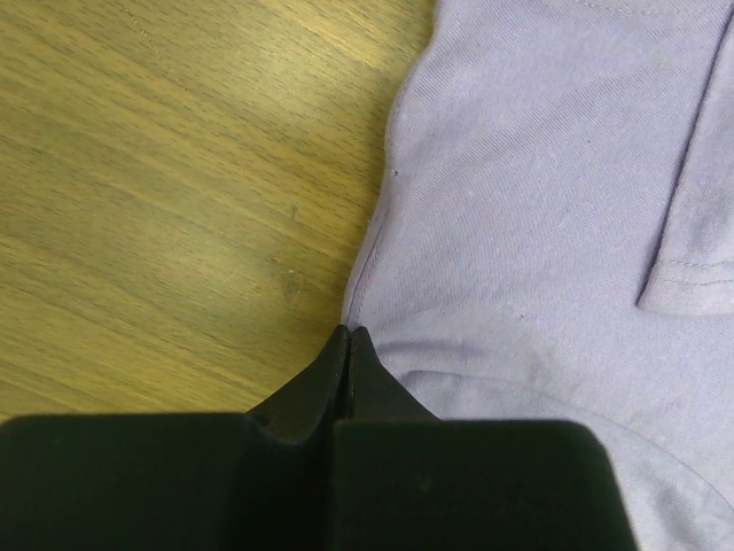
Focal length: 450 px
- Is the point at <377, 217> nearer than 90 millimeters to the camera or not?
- no
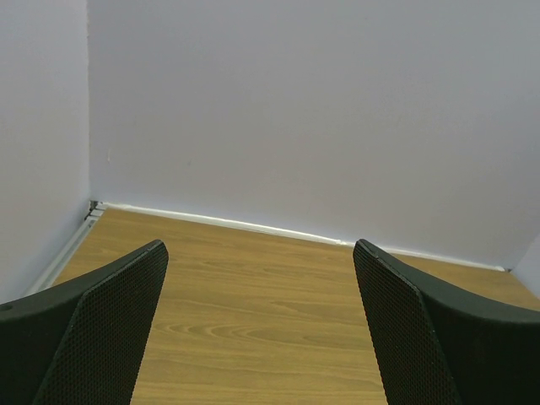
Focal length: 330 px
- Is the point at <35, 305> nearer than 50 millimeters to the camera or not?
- no
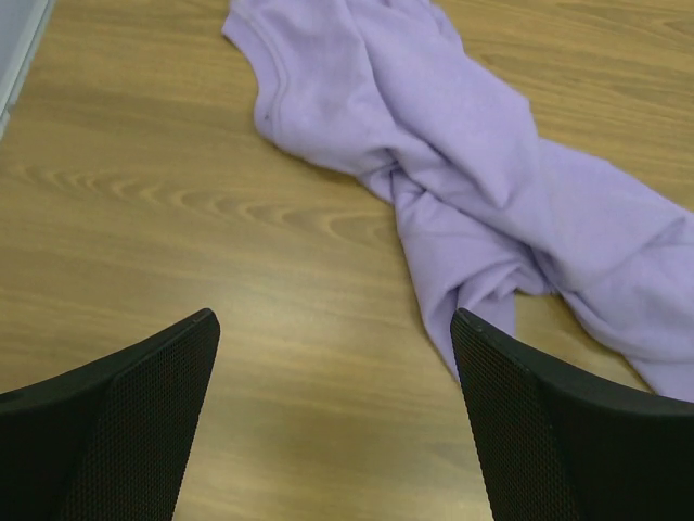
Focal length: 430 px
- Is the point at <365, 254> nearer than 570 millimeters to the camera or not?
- yes
